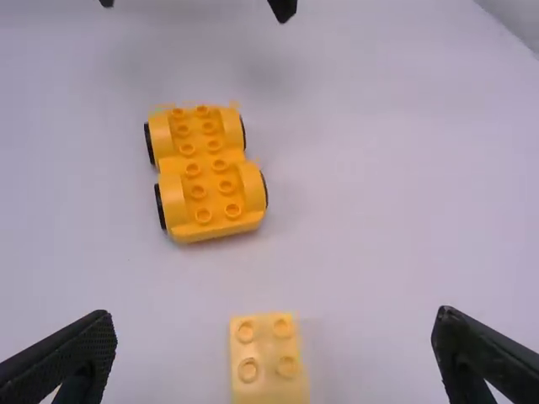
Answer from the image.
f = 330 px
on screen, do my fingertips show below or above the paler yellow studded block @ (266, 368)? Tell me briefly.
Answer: In the picture, the fingertips are above the paler yellow studded block @ (266, 368).
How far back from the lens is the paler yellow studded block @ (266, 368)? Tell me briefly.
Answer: Roughly 5.6 inches from the viewpoint.
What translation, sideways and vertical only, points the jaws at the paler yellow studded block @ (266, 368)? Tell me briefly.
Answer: Correction is 0.1 inches to the left and 2.1 inches down.
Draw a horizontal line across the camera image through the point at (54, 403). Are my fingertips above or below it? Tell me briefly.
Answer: The fingertips appear above the point at (54, 403) in the camera image.
